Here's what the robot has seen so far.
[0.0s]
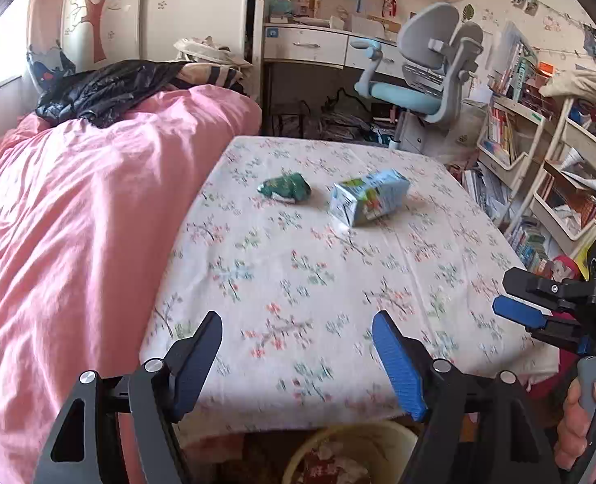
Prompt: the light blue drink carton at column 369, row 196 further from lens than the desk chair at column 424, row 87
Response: No

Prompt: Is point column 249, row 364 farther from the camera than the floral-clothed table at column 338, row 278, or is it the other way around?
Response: The floral-clothed table at column 338, row 278

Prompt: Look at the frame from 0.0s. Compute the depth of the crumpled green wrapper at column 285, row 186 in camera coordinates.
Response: Approx. 32.8 centimetres

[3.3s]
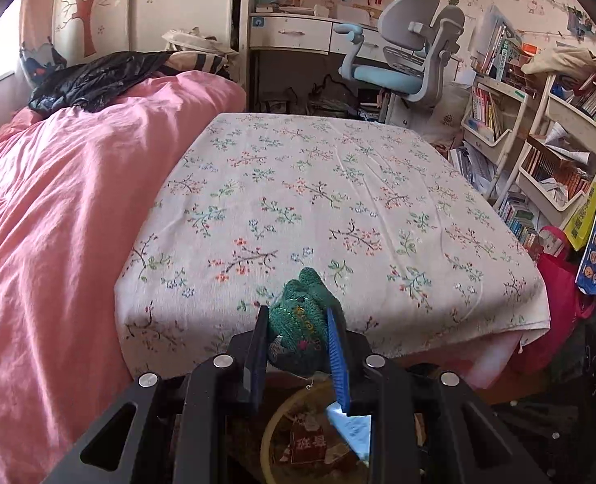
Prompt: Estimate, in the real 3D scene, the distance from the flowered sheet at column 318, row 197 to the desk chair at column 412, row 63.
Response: Approx. 87.6 centimetres

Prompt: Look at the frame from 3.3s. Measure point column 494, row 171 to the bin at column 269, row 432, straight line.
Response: Approx. 115.9 centimetres

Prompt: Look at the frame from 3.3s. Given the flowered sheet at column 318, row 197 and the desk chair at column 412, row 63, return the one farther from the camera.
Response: The desk chair

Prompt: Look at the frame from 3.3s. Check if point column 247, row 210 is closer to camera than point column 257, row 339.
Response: No

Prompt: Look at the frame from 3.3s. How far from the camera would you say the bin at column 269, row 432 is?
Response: Approx. 24.2 centimetres

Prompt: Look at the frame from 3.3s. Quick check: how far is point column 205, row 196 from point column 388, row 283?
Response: Approx. 21.8 centimetres

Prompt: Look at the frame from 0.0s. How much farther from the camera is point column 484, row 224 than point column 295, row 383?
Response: Approx. 19.5 centimetres

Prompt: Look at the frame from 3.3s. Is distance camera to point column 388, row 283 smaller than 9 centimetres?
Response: No

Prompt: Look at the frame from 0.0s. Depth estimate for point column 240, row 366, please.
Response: Approx. 17.0 centimetres

